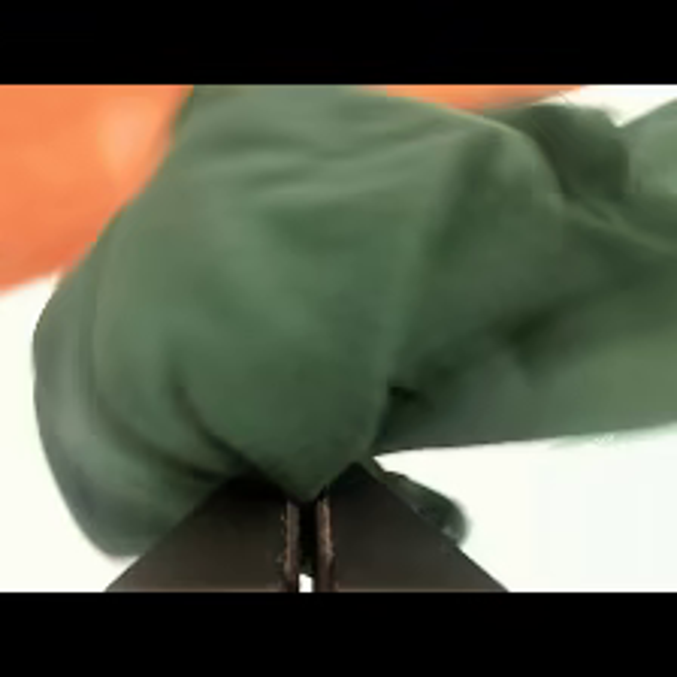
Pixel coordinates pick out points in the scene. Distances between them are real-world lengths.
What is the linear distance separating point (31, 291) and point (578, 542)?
1.726 feet

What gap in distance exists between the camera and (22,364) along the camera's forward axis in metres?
0.64

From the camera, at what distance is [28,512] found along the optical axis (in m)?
0.60

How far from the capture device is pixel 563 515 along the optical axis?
25.62 inches

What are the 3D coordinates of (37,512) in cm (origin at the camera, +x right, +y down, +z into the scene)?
(-23.0, 13.5, 60.2)

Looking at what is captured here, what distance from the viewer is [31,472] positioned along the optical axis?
2.038ft

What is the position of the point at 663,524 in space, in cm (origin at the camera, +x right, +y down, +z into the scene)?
(31.4, 15.7, 65.5)

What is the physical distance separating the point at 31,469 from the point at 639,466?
21.60 inches

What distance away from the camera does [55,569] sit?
1.898ft

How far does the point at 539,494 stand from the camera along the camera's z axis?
25.91 inches

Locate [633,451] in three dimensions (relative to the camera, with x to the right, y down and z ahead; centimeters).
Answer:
(30.1, 9.6, 68.8)

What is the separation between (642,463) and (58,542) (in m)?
0.52

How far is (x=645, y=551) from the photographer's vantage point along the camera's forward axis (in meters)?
0.64

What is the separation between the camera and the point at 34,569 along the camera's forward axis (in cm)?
57.7

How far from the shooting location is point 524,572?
0.62 meters

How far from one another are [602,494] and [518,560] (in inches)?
4.33

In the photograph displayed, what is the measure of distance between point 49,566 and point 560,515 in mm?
438
